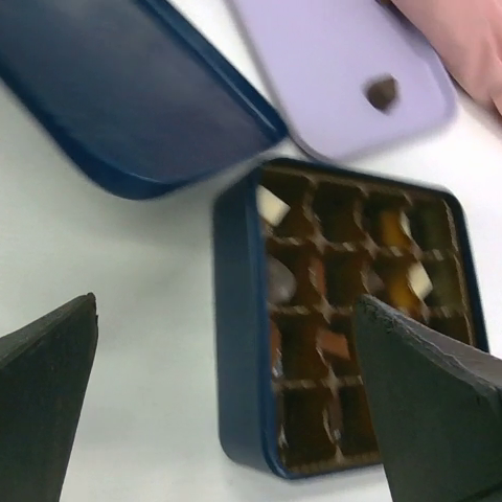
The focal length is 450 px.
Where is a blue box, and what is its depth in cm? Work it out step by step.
Location: (293, 410)
Endpoints: (347, 172), (355, 467)
Apparent size = √((355 - 347)² + (467 - 172)²) = 295 px
Actual size ≈ 18.1 cm
Distance = focal length × actual size / apparent size = 450 × 18.1 / 295 = 27.6 cm
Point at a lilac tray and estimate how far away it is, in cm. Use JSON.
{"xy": [329, 44], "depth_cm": 40.2}
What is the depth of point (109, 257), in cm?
26.8
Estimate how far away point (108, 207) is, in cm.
27.6
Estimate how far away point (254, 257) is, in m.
0.252
